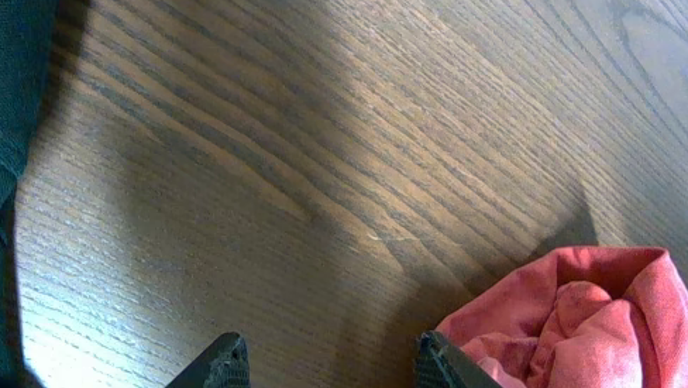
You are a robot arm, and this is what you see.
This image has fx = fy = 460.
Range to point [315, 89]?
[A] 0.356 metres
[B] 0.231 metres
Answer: B
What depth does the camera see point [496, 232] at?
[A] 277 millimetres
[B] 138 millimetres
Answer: A
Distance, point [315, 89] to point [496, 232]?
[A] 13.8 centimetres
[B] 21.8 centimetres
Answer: A
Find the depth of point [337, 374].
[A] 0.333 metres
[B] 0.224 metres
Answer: B
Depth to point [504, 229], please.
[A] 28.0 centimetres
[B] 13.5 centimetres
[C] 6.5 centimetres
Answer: A
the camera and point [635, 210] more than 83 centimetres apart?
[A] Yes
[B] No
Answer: B
